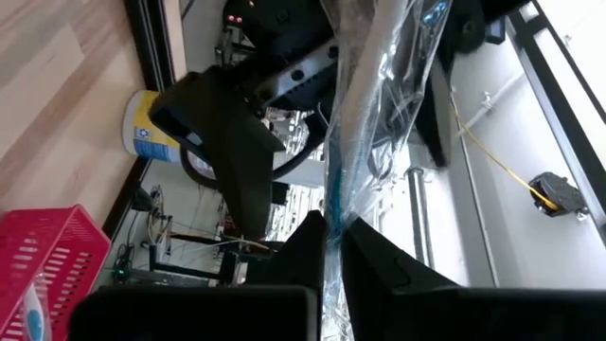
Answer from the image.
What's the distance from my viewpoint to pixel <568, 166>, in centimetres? Roughly 130.1 centimetres from the viewpoint.
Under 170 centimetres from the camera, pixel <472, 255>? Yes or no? No
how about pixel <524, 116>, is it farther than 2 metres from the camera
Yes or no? Yes
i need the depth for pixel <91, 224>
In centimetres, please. Roughly 31.9 centimetres.
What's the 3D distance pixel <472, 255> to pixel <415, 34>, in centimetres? roughly 332.6 centimetres
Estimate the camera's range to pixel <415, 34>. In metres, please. Roughly 0.085 metres from the viewpoint.
